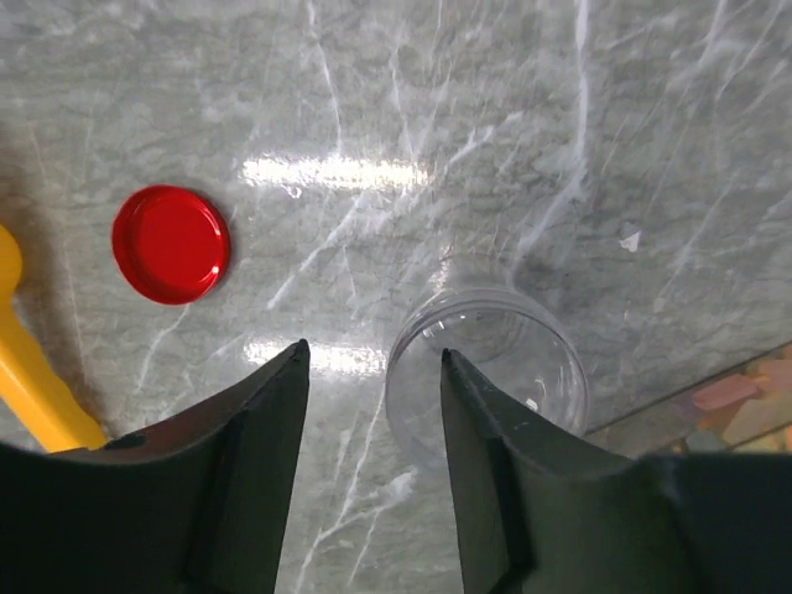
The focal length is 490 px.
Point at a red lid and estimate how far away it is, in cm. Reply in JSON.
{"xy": [171, 241], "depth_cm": 27.1}
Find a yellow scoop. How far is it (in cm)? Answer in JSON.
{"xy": [34, 392], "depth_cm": 26.7}
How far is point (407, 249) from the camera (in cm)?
25.9
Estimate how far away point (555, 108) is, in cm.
23.6
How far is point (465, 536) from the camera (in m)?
0.10
